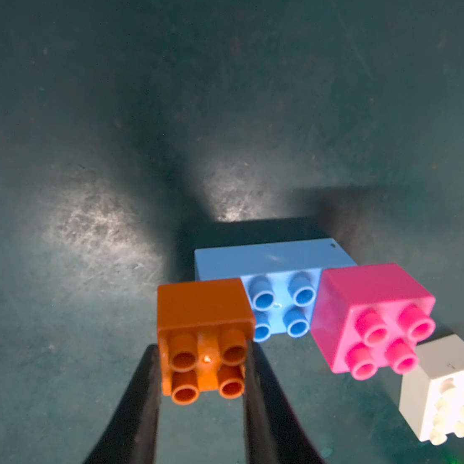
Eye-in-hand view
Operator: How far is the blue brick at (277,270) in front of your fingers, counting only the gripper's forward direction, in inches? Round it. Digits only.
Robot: 1
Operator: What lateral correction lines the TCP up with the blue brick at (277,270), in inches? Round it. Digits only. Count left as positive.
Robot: -1
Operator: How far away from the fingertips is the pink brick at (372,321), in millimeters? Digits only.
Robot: 58
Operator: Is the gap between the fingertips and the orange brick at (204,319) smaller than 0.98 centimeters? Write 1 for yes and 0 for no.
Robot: 0
